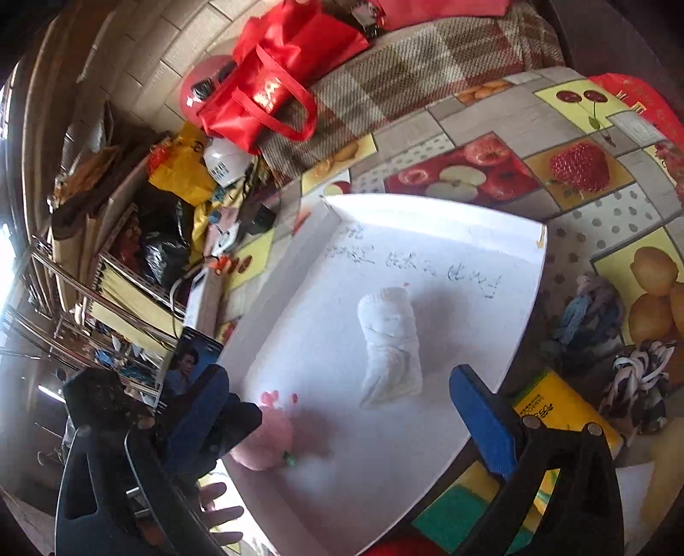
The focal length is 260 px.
> From where the camera stands, is pixel (431, 190) or pixel (387, 347) closer? Answer in JSON.
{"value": "pixel (387, 347)"}
> Distance of the pink fluffy toy from the lens? Answer in millimetres. Answer in JSON.
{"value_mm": 186}
> Measure the straight-line distance from pixel (205, 231) to pixel (358, 172). Answer in millimetres. Answer in JSON.
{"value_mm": 700}
> Find a shallow white box and give the pixel. Answer in JSON.
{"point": [502, 218]}
